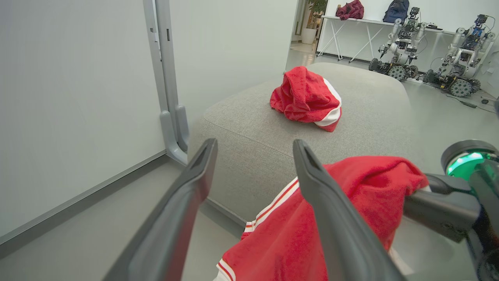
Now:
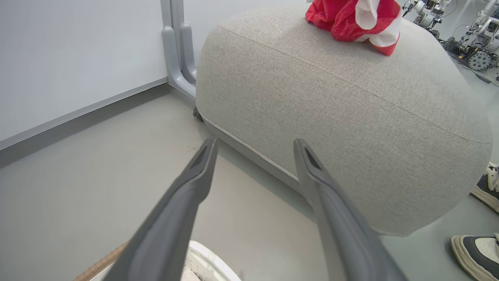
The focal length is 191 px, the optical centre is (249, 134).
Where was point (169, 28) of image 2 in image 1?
[166, 112]
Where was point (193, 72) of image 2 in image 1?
[188, 142]
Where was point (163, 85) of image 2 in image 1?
[162, 156]
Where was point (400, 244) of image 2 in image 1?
out of view
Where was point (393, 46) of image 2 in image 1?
[334, 124]
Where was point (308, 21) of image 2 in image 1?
[272, 107]
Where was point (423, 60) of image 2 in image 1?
[369, 129]
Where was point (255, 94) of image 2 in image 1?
[233, 172]
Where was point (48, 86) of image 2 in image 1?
[63, 175]
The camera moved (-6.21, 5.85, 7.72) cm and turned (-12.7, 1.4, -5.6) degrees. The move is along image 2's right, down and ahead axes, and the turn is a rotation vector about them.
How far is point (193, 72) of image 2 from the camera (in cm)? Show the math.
In image 1: (188, 142)
Lens distortion: small
With the camera's turn undone = (188, 142) rotated by (12.7, -1.4, 5.6) degrees = (183, 93)
Parallax in y = 93 - 72 = 21 px
Pixels from centre = 93 - 134 = -41 px
Depth = (focal length * move down - pixels from centre * move ahead) / parallax = (191 * 5.85 - (-41) * 7.72) / 21 = (1117.35 - (-316.52)) / 21 = 1433.87 / 21 = 68.3 cm
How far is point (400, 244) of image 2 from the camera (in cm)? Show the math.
In image 1: out of view, so can't triangulate
Estimated depth ≈ 45.3 cm
